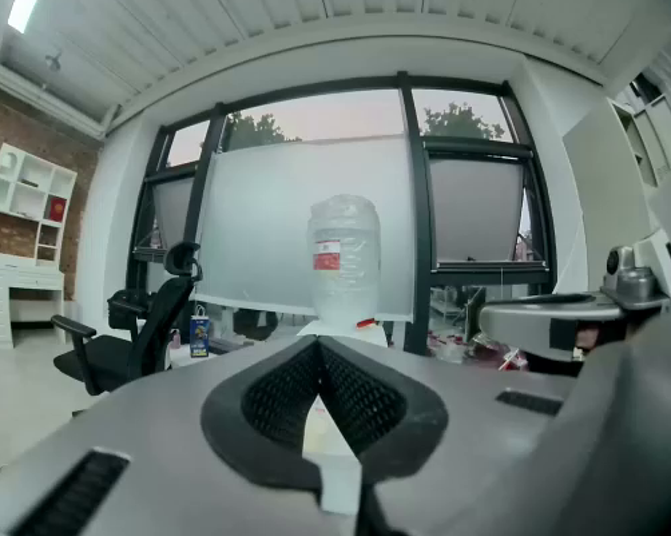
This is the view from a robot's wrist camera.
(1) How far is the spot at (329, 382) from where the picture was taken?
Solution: 10.3 cm.
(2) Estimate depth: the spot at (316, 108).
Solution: 128.9 cm.
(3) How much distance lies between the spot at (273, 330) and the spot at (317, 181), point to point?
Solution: 107.8 cm.
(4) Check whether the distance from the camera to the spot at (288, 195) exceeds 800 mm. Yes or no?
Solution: Yes.
